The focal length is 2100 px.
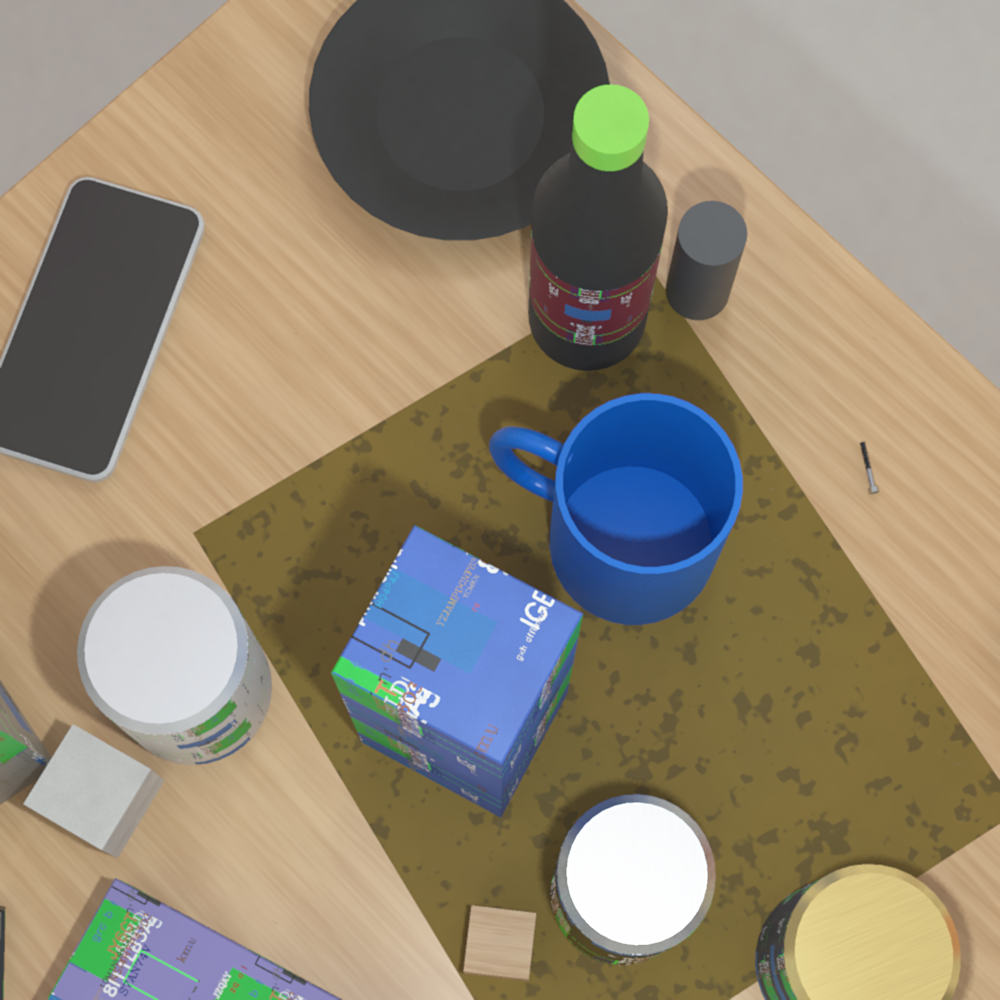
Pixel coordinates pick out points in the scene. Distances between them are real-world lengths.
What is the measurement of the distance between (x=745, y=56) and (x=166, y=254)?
989 millimetres

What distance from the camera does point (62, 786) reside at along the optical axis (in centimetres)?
95.8

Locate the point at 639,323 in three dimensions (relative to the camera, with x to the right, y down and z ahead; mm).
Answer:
(68, -86, 1018)

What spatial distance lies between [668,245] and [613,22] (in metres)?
0.914

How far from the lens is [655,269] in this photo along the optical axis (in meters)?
0.963

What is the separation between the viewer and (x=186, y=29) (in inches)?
75.90

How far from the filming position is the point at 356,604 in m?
1.023

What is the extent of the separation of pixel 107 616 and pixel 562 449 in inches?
8.32

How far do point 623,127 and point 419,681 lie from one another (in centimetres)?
23.5

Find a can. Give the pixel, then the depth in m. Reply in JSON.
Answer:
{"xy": [632, 879], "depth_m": 0.869}

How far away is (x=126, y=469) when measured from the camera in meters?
1.040

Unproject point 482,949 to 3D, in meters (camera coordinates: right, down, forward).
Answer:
(-0.008, 0.204, 0.952)

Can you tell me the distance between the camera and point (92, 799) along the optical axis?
95.7cm

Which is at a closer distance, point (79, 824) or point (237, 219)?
point (79, 824)

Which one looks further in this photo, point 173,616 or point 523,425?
point 523,425

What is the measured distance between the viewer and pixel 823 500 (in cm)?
103.6

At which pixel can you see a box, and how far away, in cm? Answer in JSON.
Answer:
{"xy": [458, 670], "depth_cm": 81.7}

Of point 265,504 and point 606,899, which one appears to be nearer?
point 606,899

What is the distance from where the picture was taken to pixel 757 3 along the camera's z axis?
1.935 meters
